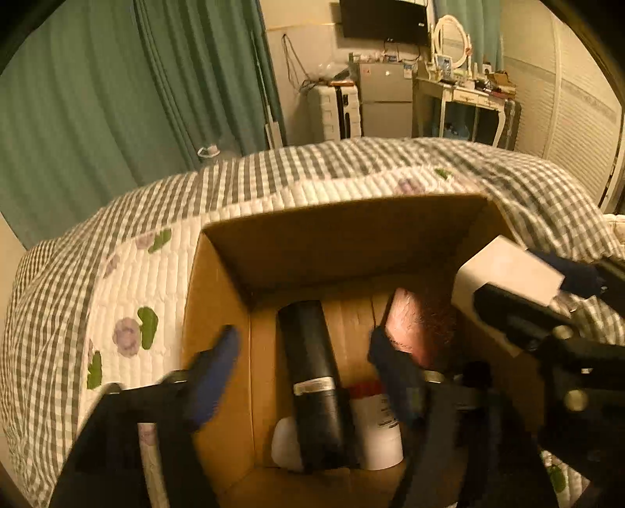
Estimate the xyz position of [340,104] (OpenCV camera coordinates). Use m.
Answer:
(0.238, -1.044, 1.267)

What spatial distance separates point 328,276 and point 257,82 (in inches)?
77.60

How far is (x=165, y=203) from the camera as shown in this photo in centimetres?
34.4

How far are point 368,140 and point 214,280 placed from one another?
1.257ft

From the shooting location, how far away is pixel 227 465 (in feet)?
0.378

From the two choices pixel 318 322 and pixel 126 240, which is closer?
pixel 318 322

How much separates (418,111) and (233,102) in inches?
59.23

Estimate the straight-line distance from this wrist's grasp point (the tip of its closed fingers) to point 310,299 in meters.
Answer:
0.098

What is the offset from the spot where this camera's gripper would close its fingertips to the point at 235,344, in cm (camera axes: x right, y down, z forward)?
(-3.2, 0.2, -2.2)

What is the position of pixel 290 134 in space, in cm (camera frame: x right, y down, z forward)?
(-10.7, -112.6, 181.0)

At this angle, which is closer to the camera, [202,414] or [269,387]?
[202,414]

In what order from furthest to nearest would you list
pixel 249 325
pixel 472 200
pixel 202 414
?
pixel 249 325, pixel 472 200, pixel 202 414

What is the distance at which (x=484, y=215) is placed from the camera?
0.490ft

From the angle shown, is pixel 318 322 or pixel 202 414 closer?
pixel 202 414

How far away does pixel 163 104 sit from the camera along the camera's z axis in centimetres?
136.3

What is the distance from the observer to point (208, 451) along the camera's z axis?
0.331 ft

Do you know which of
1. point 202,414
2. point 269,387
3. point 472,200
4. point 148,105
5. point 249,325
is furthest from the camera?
point 148,105

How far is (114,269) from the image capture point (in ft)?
0.858

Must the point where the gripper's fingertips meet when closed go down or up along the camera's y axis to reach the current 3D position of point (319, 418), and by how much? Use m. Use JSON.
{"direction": "down", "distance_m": 0.073}

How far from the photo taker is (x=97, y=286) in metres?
0.240

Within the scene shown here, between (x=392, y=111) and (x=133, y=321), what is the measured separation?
1.798m

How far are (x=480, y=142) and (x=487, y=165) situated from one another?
2244mm

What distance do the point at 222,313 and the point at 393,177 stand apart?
0.937 feet

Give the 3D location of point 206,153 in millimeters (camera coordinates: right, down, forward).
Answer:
(-574, -681, 1238)

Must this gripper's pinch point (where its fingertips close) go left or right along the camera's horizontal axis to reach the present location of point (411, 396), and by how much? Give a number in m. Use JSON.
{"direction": "right", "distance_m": 0.037}

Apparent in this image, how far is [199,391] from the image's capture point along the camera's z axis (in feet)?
0.233

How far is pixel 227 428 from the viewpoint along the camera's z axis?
13.2 centimetres
